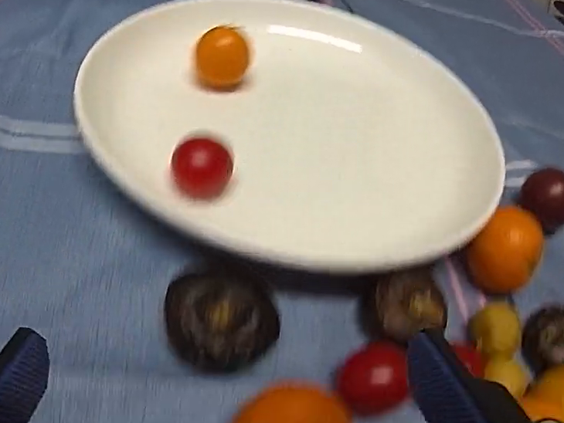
Side to side, the width of the cherry tomato near <201, 163> is about 2.9 cm.
The distance from the camera to the cherry tomato near <201, 163> is 21.7 cm.
Seen from the camera, the round white ceramic plate lies at a depth of 27.2 cm.
